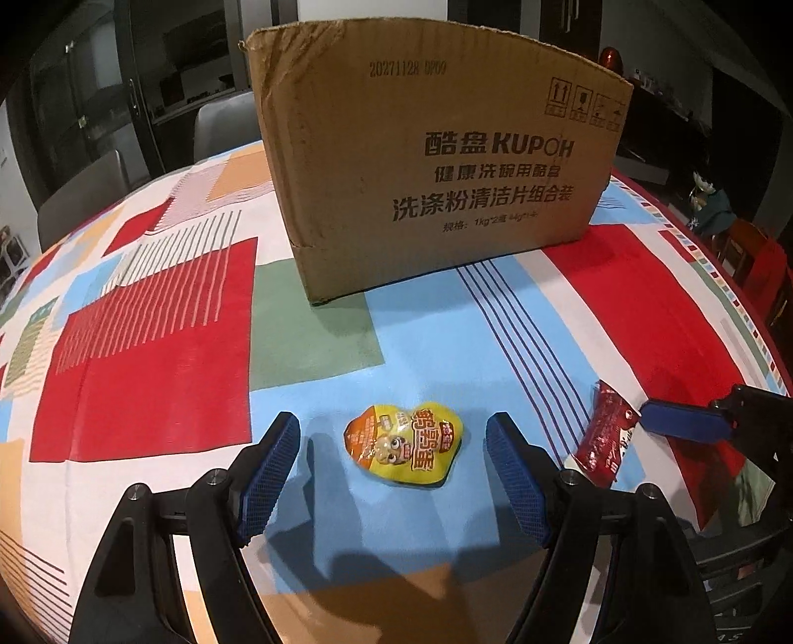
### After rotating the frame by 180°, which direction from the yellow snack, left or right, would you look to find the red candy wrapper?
Left.

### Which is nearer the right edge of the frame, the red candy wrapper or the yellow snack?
The red candy wrapper.

